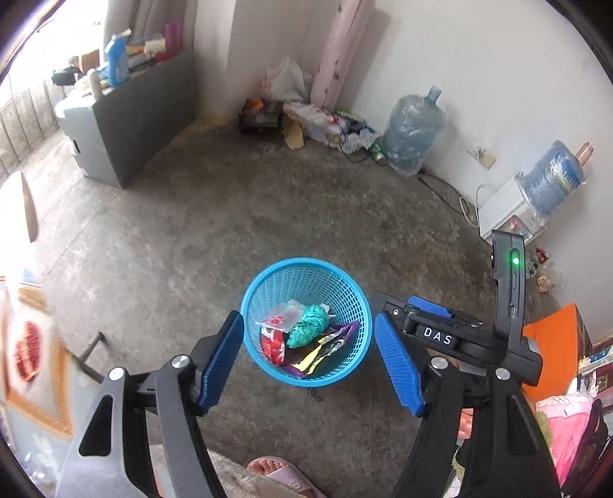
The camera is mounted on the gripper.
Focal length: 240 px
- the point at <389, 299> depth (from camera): 19.0 centimeters
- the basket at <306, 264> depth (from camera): 47.0 centimeters
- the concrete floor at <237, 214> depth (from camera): 72.8 centimeters
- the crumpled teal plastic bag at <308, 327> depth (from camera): 42.6 centimeters
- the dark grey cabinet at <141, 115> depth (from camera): 58.3 centimeters
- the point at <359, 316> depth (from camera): 45.2 centimeters
